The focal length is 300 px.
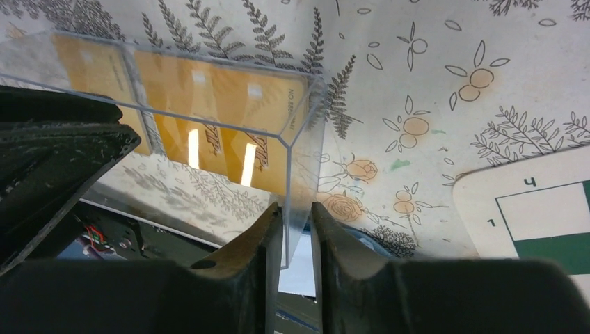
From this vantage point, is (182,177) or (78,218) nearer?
(182,177)

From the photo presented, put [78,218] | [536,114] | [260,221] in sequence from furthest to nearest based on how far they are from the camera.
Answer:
1. [78,218]
2. [536,114]
3. [260,221]

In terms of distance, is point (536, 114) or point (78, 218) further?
point (78, 218)

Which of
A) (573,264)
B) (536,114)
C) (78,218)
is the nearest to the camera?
(536,114)

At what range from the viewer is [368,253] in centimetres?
8.4

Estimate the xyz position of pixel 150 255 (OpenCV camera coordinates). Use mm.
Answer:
(-188, 108, 383)

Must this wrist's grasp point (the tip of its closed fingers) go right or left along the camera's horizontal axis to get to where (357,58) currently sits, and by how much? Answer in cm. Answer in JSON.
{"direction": "right", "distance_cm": 3.0}

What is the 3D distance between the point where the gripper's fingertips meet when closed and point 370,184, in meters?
0.066

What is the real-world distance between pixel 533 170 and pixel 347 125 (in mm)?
97

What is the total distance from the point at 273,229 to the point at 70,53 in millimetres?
202

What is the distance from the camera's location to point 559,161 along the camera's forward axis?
14.4cm

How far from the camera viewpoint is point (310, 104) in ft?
0.523

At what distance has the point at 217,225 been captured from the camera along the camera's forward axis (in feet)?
0.943

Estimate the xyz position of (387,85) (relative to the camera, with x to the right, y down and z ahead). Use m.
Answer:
(0.045, -0.043, 0.150)

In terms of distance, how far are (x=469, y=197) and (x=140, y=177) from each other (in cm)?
27.1

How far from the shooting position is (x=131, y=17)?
0.576 ft

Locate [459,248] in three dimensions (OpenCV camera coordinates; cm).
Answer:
(11.0, 5.3, 20.3)

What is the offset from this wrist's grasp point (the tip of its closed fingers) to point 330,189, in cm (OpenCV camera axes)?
(2.4, -0.5, 5.9)

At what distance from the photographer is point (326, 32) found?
0.144 meters

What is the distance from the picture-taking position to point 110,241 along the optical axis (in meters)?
0.389

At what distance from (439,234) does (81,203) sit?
1.215 ft

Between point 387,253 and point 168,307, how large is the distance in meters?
0.205

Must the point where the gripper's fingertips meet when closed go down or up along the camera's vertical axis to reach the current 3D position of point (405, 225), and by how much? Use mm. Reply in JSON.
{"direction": "down", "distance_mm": 19}

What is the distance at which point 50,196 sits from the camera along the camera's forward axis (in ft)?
0.429

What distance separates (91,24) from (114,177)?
15.8cm

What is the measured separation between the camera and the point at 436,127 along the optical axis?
155mm

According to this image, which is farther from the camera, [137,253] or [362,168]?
[137,253]
